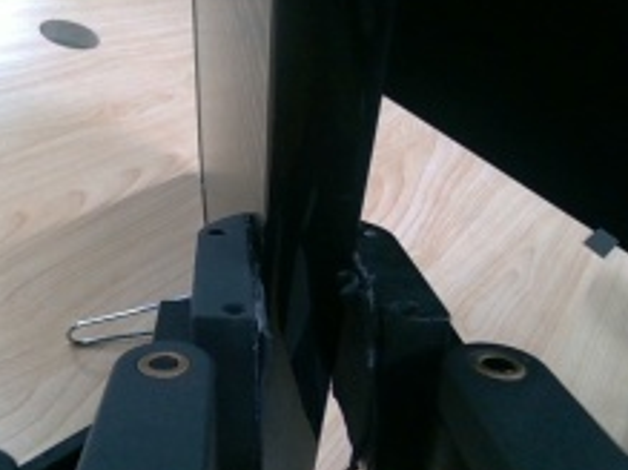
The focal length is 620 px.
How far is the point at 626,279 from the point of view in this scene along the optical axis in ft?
1.81

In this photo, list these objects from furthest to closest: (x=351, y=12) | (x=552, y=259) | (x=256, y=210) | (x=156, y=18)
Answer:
(x=156, y=18) → (x=552, y=259) → (x=256, y=210) → (x=351, y=12)

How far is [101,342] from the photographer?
28.6 centimetres

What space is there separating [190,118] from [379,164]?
0.16 m

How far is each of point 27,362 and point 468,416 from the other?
9.55 inches

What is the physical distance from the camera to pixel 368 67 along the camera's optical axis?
0.256 ft

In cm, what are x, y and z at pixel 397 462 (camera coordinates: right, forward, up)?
(1.1, 8.4, -3.1)

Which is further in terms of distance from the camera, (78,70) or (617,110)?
(617,110)

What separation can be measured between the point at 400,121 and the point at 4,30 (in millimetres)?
359

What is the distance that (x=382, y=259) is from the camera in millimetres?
96

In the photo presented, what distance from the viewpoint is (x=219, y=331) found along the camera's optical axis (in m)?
0.08

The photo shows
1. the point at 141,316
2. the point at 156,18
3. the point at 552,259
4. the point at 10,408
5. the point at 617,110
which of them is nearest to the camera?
the point at 10,408

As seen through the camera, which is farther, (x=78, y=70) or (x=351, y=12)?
(x=78, y=70)

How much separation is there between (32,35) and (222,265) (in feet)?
1.52

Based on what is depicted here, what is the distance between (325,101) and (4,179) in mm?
317

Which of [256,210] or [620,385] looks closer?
[256,210]

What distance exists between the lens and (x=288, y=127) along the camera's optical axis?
8.2 cm

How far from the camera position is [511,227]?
54.2cm

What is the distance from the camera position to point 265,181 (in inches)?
3.50

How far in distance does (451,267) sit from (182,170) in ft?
0.66

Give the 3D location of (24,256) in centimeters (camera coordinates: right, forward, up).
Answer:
(-15.0, 30.5, -1.1)

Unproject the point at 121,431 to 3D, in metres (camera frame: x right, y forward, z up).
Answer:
(-0.019, 0.060, -0.020)

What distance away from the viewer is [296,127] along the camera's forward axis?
3.22 inches
